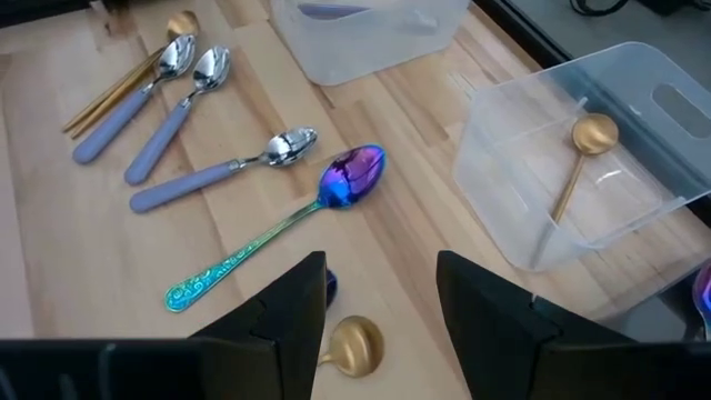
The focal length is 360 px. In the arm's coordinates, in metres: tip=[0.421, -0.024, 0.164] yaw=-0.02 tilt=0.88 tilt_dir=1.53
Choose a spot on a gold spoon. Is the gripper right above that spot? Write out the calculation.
Gold spoon: pixel (357, 346)
Going straight down, the gripper lands at: (362, 341)
Gap right in the image ≈ -0.004 m
Gap up in the image ≈ -0.002 m
Image right, in the arm's axes = (cos(yaw), sin(yaw)) = (cos(-0.02), sin(-0.02)) = (1.000, -0.020)
Image up, in the arm's axes = (-sin(yaw), cos(yaw)) = (0.020, 1.000)
Move = gap right × image right + gap up × image up = -0.004 × (1.000, -0.020) + (-0.002) × (0.020, 1.000) = (-0.004, -0.002) m
Target = tip + move = (0.421, -0.024) + (-0.004, -0.002) = (0.417, -0.026) m
Distance to move = √((-0.004)² + (-0.002)²) = 0.004 m
Lined up (within 0.02 m)? 0.004 < 0.02, so yes
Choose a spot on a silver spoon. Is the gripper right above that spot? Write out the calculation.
Silver spoon: pixel (290, 145)
Going straight down, the gripper lands at: (362, 341)
Gap right in the image ≈ -0.063 m
Gap up in the image ≈ 0.163 m
Image right, in the arm's axes = (cos(yaw), sin(yaw)) = (cos(-0.02), sin(-0.02)) = (1.000, -0.020)
Image up, in the arm's axes = (-sin(yaw), cos(yaw)) = (0.020, 1.000)
Move = gap right × image right + gap up × image up = -0.063 × (1.000, -0.020) + 0.163 × (0.020, 1.000) = (-0.060, 0.164) m
Target = tip + move = (0.421, -0.024) + (-0.060, 0.164) = (0.361, 0.140) m
Distance to move = √((-0.060)² + 0.164²) = 0.175 m
Lined up (within 0.02 m)? 0.175 ≥ 0.02, so no
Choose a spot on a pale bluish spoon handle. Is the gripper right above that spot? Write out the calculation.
Pale bluish spoon handle: pixel (191, 289)
Going straight down, the gripper lands at: (362, 341)
Gap right in the image ≈ -0.127 m
Gap up in the image ≈ 0.037 m
Image right, in the arm's axes = (cos(yaw), sin(yaw)) = (cos(-0.02), sin(-0.02)) = (1.000, -0.020)
Image up, in the arm's axes = (-sin(yaw), cos(yaw)) = (0.020, 1.000)
Move = gap right × image right + gap up × image up = -0.127 × (1.000, -0.020) + 0.037 × (0.020, 1.000) = (-0.126, 0.040) m
Target = tip + move = (0.421, -0.024) + (-0.126, 0.040) = (0.295, 0.016) m
Distance to move = √((-0.126)² + 0.040²) = 0.132 m
Lined up (within 0.02 m)? 0.132 ≥ 0.02, so no
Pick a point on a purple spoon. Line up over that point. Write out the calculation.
Purple spoon: pixel (351, 176)
Going straight down, the gripper lands at: (362, 341)
Gap right in the image ≈ -0.010 m
Gap up in the image ≈ 0.127 m
Image right, in the arm's axes = (cos(yaw), sin(yaw)) = (cos(-0.02), sin(-0.02)) = (1.000, -0.020)
Image up, in the arm's axes = (-sin(yaw), cos(yaw)) = (0.020, 1.000)
Move = gap right × image right + gap up × image up = -0.010 × (1.000, -0.020) + 0.127 × (0.020, 1.000) = (-0.007, 0.127) m
Target = tip + move = (0.421, -0.024) + (-0.007, 0.127) = (0.414, 0.103) m
Distance to move = √((-0.007)² + 0.127²) = 0.127 m
Lined up before moving (within 0.02 m)? 0.127 ≥ 0.02, so no
